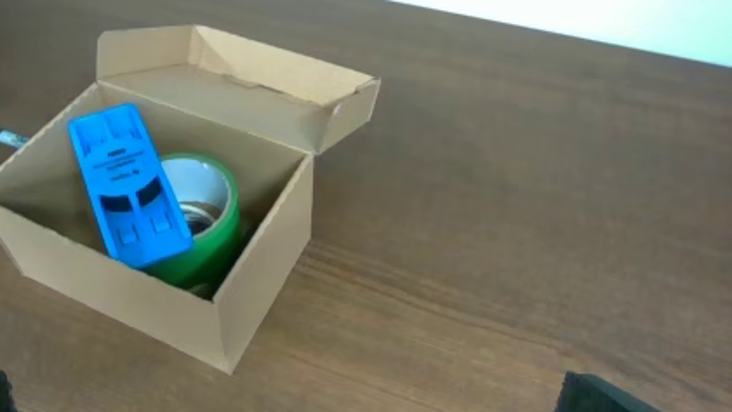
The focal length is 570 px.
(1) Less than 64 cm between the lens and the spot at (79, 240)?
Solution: Yes.
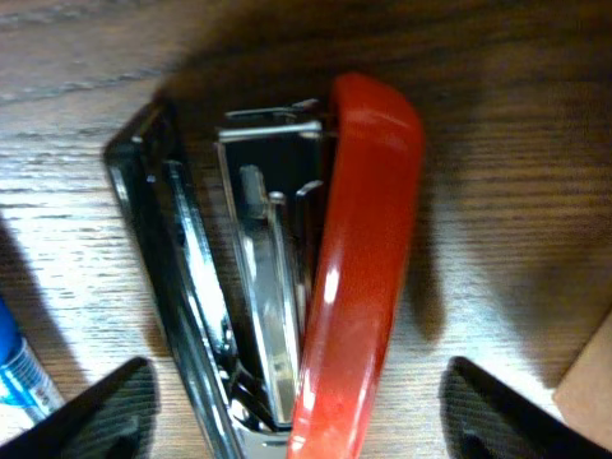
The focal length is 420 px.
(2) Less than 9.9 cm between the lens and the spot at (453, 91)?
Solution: Yes.
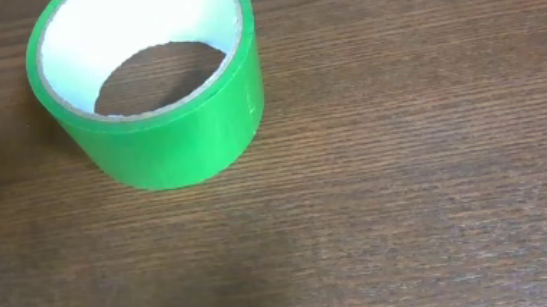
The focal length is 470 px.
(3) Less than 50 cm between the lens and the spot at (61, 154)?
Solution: Yes.
